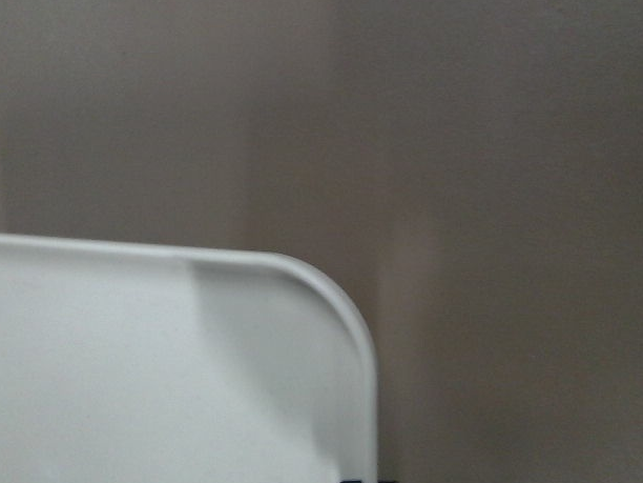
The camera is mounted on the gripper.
(1) Quick one: the spot at 318,162 or the spot at 560,105, which is farther out from the camera?
Solution: the spot at 318,162
(2) Which is closer to where the photo was taken from, the spot at 293,55 or the spot at 167,190?
Solution: the spot at 293,55
(3) Please report the distance between the lens and the spot at 285,161.
Solution: 30.9 cm
(4) Where along the depth axis is the spot at 545,93, counting from the camera?
Solution: 24.5 cm
